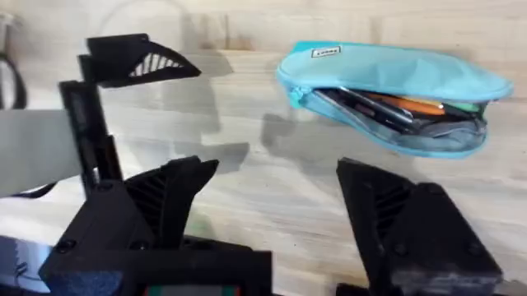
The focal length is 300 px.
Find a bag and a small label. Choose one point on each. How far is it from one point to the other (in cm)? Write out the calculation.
Bag: pixel (395, 74), depth ≈ 29.4 cm
Small label: pixel (324, 52), depth ≈ 33.5 cm
Offset in the image plane ≈ 7.0 cm
Depth offset = 33.5 - 29.4 = 4.1 cm
Distance = √(offset in the image plane² + depth offset²) = √(7.0² + 4.1²) = 8.1 cm
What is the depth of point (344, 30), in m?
0.369
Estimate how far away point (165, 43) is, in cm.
43.0
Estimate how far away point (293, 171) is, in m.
0.420
